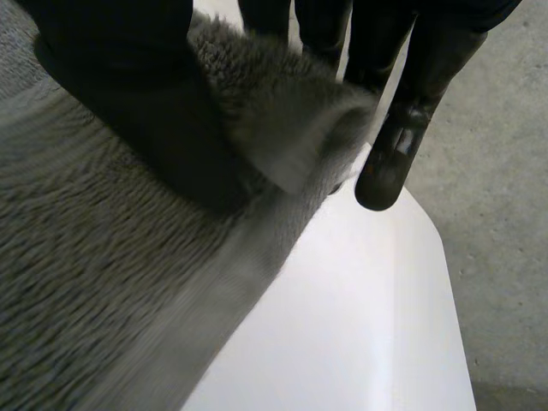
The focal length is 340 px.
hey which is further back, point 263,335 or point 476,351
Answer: Point 476,351.
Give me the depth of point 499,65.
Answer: 17.8 in.
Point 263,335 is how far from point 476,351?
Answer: 27.3 in.
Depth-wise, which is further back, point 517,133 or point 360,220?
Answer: Point 517,133.
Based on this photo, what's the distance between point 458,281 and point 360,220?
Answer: 15.9 in.
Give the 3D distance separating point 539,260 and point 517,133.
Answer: 8.8 in.
